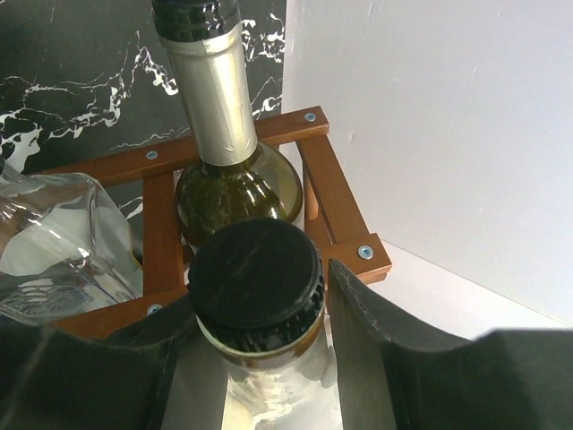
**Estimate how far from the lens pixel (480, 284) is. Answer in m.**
About 0.558 m.

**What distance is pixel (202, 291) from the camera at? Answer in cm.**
Depth: 8.2 cm.

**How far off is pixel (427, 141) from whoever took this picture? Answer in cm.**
The depth is 46.8 cm.

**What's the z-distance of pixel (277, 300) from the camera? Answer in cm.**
Roughly 8.1 cm.

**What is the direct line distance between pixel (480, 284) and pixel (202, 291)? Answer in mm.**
I'd say 585 mm.

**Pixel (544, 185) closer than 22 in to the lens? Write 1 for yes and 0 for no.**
1

